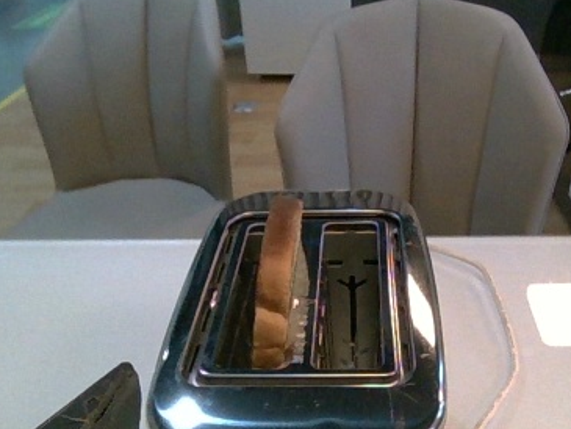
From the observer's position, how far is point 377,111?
3.695 ft

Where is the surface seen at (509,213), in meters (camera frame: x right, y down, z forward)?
(0.410, -0.002, 1.111)

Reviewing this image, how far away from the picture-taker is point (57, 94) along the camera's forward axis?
4.800 ft

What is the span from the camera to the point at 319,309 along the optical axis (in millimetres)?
367

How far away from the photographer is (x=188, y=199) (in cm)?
148.8

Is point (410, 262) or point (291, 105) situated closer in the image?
point (410, 262)

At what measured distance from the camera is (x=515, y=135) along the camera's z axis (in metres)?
1.065

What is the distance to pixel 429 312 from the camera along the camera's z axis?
35.3cm

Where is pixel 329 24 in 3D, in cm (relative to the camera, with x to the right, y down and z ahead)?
(8.0, -33.7, 112.4)

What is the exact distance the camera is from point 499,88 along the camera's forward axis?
107.3 centimetres

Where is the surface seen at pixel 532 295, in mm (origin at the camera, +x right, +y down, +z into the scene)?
(268, 87, 651)

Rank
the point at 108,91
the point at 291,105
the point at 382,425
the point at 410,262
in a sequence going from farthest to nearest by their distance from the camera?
the point at 108,91
the point at 291,105
the point at 410,262
the point at 382,425

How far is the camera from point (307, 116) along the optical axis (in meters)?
1.075

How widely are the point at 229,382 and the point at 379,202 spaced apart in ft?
0.640

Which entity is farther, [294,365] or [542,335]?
[542,335]

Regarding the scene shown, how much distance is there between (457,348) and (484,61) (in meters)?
0.658

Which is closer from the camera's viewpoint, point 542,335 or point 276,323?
point 276,323

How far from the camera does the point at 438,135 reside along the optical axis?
1141 mm

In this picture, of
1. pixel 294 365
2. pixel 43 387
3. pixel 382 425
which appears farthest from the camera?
pixel 43 387

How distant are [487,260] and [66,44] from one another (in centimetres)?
111.6

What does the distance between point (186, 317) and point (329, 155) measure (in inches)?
30.79

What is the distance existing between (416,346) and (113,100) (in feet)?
4.340

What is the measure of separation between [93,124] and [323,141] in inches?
26.74
